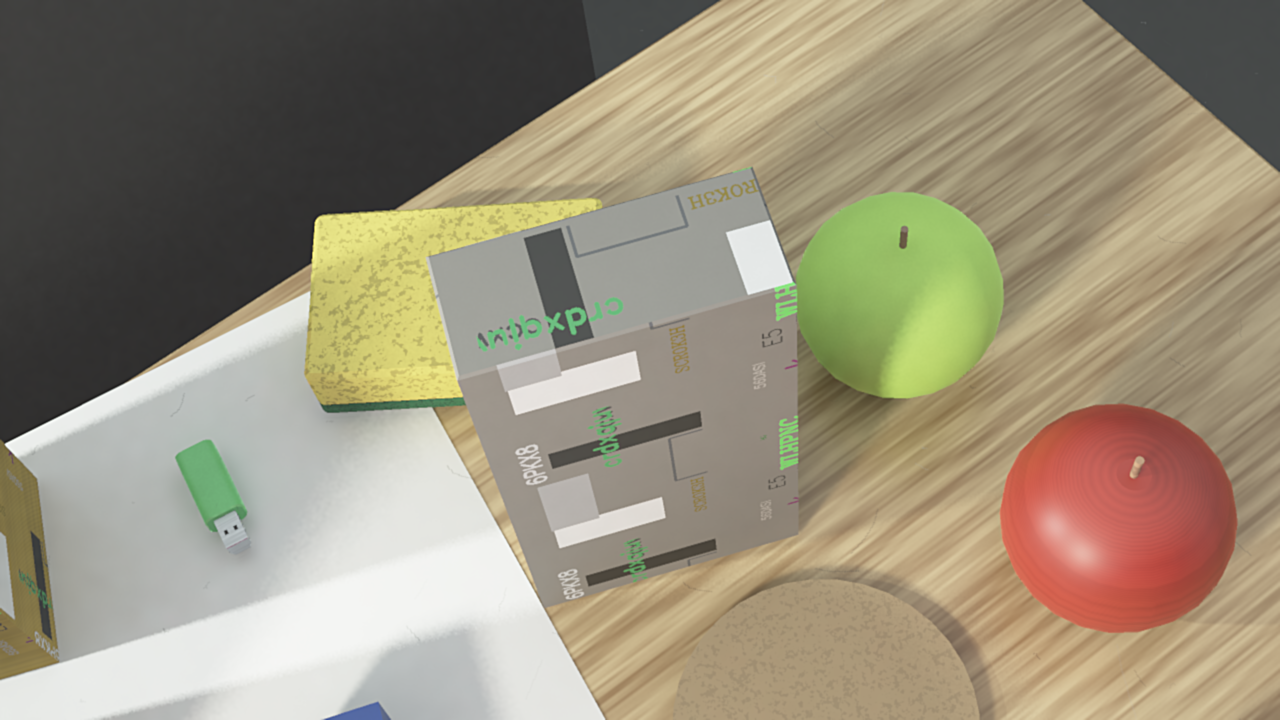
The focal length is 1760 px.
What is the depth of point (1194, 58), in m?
1.47
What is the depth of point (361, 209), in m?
1.25
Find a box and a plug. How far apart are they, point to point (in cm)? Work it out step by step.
Box: at (632, 382), depth ≈ 46.5 cm
Plug: at (215, 494), depth ≈ 60.3 cm
Difference in the image plane ≈ 14.9 cm
Depth difference = 60.3 − 46.5 = 13.8 cm
Distance = √(difference in the image plane² + depth difference²) = √(14.9² + 13.8²) = 20.3 cm
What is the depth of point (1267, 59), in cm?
146.3
